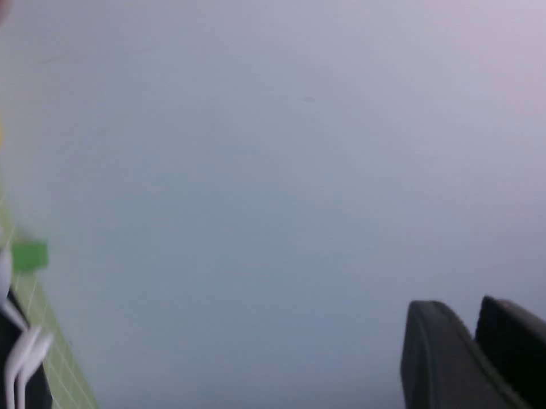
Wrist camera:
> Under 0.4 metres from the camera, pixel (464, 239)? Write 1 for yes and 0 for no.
0
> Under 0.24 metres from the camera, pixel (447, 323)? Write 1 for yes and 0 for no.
1
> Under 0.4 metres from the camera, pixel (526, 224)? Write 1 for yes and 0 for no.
0
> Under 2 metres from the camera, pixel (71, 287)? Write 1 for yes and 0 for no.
1
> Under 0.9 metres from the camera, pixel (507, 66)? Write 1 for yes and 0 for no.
1
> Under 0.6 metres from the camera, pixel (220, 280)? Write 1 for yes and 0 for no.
0
